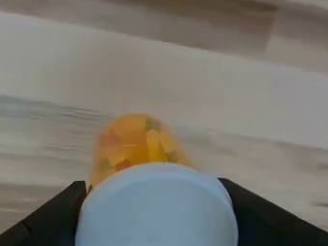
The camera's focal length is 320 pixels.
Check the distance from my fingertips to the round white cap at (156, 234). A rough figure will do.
0.03 m

